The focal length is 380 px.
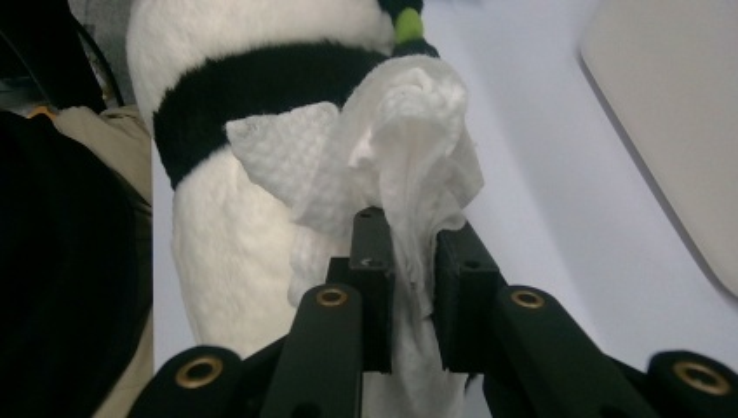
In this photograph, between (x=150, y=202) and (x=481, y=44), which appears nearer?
(x=481, y=44)

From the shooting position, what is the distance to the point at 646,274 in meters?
0.23

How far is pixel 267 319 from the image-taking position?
0.10 m

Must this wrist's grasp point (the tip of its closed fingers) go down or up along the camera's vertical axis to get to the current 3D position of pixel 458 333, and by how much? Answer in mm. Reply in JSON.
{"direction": "down", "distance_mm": 18}

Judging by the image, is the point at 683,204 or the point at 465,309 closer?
the point at 465,309

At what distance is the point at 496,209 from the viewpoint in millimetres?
246

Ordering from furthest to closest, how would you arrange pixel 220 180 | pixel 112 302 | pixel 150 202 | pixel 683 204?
1. pixel 150 202
2. pixel 112 302
3. pixel 683 204
4. pixel 220 180

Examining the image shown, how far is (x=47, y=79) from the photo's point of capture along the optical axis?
0.49 metres

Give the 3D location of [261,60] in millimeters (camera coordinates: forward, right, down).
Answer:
(134, -38, -53)

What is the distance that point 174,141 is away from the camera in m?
0.14

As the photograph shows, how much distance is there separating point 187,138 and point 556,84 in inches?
11.07

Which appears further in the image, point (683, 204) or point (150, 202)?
point (150, 202)

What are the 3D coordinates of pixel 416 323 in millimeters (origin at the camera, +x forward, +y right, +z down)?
(85, 11, 26)

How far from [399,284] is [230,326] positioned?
50 mm

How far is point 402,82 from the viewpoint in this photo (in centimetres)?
8.8

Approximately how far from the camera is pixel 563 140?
276mm

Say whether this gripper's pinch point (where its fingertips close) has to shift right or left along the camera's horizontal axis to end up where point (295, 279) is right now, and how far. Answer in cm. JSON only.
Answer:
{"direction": "left", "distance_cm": 2.7}

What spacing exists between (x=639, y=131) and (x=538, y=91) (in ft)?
0.25

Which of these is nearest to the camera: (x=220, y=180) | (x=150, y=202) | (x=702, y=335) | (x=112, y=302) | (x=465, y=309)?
(x=465, y=309)

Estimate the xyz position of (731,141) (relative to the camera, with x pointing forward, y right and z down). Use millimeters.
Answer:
(201, 194, -36)

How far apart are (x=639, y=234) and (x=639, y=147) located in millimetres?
64

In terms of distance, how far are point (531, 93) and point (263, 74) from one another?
23.5 centimetres

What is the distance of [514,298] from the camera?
6.8 centimetres

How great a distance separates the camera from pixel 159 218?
236 millimetres

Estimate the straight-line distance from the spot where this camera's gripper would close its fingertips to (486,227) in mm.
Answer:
144

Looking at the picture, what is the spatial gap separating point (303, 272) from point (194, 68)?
9.0 centimetres

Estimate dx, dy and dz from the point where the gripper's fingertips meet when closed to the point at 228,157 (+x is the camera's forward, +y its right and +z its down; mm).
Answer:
(17, -57, -24)
